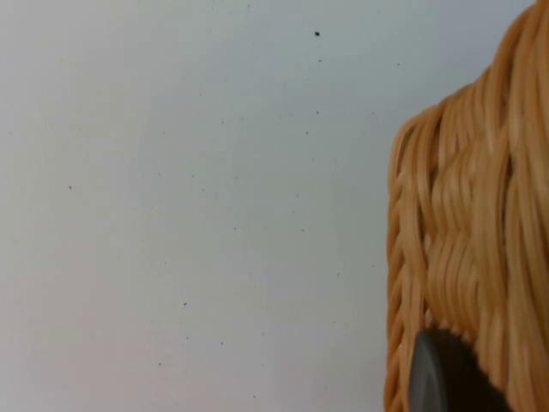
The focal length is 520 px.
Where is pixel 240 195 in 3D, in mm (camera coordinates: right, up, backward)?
(-17, 9, -242)

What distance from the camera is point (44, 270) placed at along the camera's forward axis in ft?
0.673

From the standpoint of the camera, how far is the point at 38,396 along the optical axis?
0.656ft

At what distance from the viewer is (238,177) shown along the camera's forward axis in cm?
24.2

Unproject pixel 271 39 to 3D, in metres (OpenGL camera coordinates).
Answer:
(-0.003, 0.085, -0.254)

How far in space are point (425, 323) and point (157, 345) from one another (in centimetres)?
13.8

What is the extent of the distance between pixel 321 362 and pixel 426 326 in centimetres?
14.6

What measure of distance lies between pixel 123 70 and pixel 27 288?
9.6 centimetres

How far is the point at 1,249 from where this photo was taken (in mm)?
199

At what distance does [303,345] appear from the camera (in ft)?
0.817

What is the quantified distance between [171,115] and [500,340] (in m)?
0.178

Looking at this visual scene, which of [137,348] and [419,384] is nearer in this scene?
[419,384]

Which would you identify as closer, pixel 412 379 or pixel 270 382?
pixel 412 379

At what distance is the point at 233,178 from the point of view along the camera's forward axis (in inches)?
9.49

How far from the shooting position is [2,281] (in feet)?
0.652

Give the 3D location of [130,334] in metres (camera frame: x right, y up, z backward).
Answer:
(-0.060, -0.049, -0.217)

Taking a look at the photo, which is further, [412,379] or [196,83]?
[196,83]

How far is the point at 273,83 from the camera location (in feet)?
0.829

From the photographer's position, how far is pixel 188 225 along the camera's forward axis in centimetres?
23.0

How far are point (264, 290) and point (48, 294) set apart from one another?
9.1cm

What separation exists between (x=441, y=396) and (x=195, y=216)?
6.25 inches
